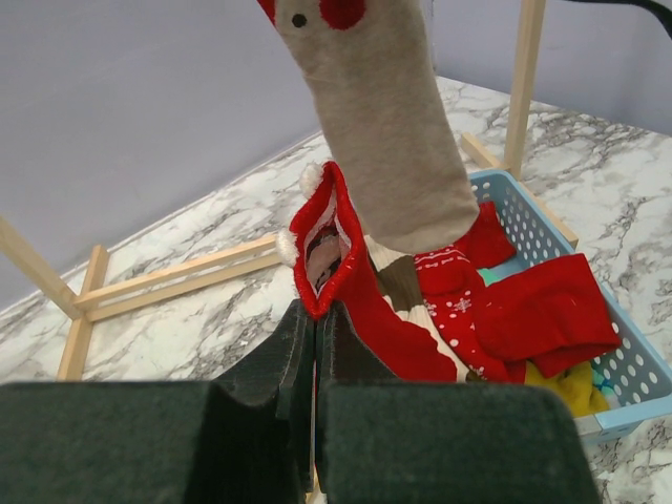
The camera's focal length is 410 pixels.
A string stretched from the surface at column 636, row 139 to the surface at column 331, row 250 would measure 25.4 inches.
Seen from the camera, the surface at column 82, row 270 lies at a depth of 24.4 inches.
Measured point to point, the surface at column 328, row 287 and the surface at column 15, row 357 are 22.5 inches apart.
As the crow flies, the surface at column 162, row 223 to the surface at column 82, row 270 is 5.3 inches.
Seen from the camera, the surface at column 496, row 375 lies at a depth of 13.3 inches.
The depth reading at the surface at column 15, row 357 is 20.4 inches.
